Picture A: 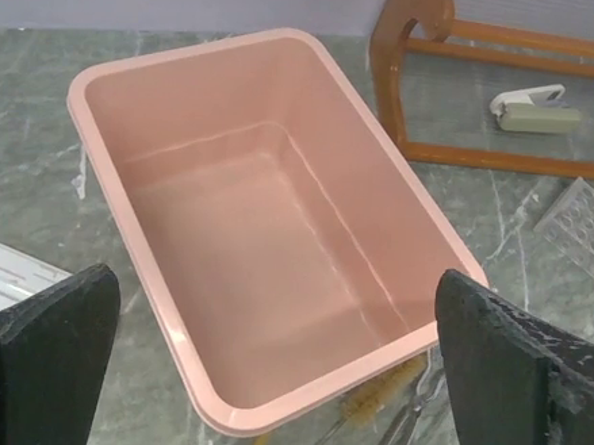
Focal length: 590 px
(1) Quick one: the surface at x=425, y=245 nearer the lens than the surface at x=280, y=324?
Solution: yep
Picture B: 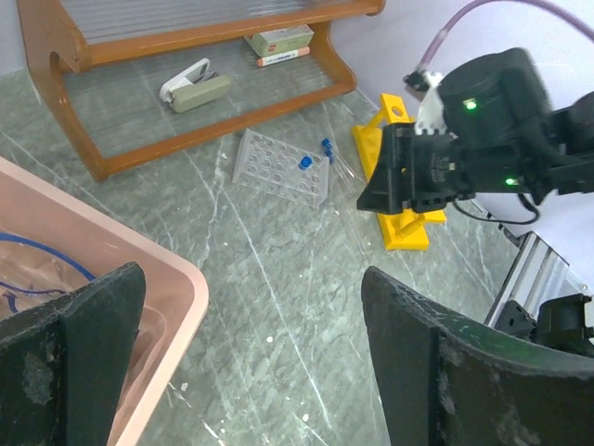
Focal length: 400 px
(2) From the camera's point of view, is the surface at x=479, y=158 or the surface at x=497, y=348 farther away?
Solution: the surface at x=479, y=158
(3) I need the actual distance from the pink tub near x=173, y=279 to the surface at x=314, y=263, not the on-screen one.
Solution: 0.260 meters
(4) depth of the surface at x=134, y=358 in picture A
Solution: 0.477 meters
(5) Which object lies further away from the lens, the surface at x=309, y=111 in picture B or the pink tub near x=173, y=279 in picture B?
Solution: the surface at x=309, y=111 in picture B
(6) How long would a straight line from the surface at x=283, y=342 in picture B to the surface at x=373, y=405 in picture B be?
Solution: 0.137 meters
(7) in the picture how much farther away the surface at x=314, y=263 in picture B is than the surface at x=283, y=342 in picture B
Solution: 0.073 meters
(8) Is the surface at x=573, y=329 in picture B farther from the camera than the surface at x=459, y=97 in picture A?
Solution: nope
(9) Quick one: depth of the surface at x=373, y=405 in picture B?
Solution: 0.494 meters
